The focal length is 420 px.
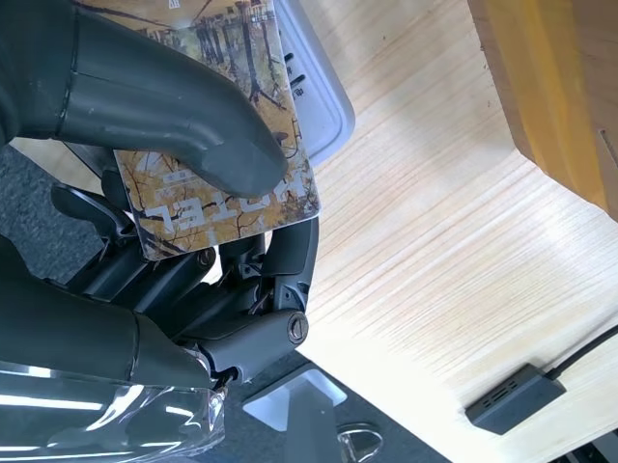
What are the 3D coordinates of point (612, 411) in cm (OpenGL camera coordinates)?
(30.7, -18.4, -44.9)

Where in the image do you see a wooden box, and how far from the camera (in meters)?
(597, 107), 0.137 meters

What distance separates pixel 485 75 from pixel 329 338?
166 millimetres

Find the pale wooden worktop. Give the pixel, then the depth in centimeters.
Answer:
[441, 242], 24.2 centimeters

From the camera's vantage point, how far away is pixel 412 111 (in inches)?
7.50

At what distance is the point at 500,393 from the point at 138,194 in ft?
1.11

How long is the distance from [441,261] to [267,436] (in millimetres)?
1682

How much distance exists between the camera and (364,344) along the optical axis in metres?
0.28

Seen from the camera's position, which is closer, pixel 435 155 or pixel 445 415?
pixel 435 155

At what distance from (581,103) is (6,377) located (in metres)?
0.17

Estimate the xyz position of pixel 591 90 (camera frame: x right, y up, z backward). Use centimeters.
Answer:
(8.5, 4.3, -13.4)

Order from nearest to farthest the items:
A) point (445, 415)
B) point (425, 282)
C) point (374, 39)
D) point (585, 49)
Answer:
point (585, 49) → point (374, 39) → point (425, 282) → point (445, 415)

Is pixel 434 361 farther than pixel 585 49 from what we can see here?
Yes

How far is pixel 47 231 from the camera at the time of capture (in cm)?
93.3

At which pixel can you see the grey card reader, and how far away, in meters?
(324, 101), 0.143 meters

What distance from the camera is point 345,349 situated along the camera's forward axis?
0.27 meters

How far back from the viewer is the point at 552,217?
254 mm

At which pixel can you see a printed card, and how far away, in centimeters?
[267, 214], 12.8 centimeters

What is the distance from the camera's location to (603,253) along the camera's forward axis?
0.942 feet

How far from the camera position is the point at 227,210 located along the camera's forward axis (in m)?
0.12

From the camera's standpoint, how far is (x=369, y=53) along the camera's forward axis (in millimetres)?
170
